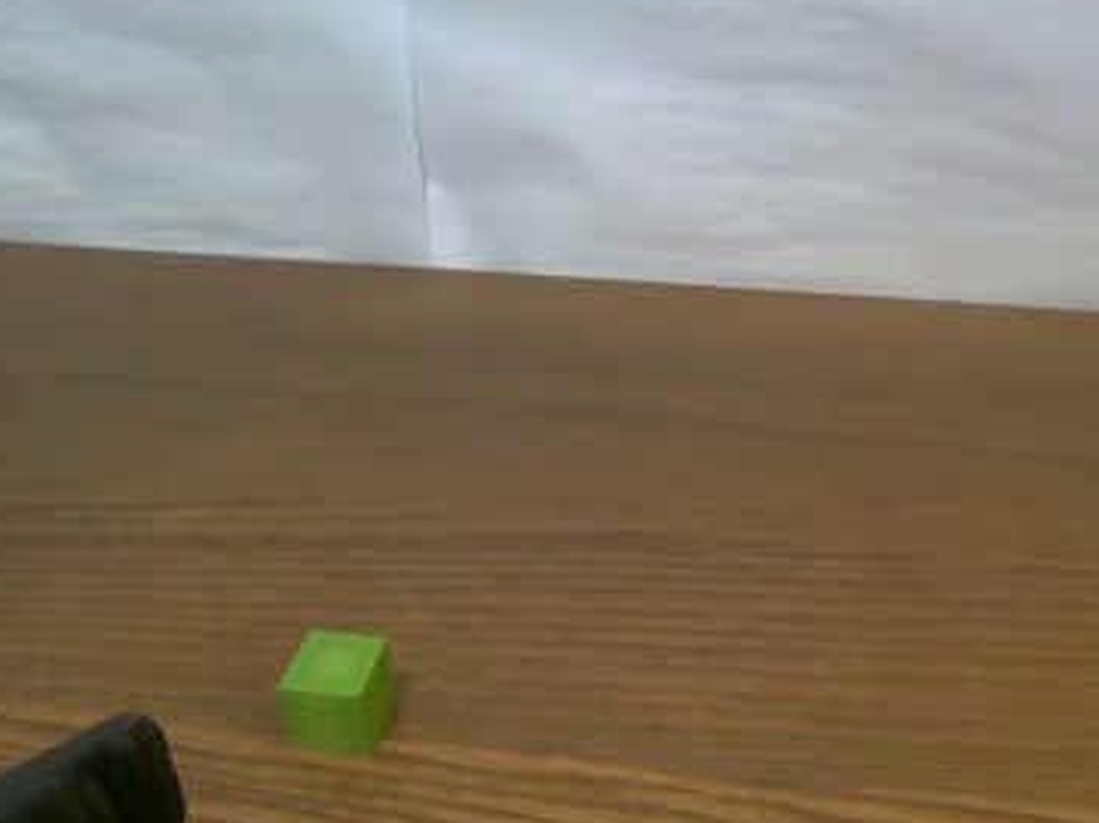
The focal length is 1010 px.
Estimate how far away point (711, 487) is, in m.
0.448
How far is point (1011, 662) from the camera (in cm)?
35.7
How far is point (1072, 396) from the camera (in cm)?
52.6
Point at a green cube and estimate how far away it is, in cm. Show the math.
Location: (338, 686)
Edges: (279, 684), (392, 698)
Size in pixels = sqrt((392 - 279)**2 + (698 - 684)**2) = 114 px
Physical size ~ 3.4 cm
Distance = focal length * physical size / size in pixels = 1010 * 3.4 / 114 = 30.1 cm
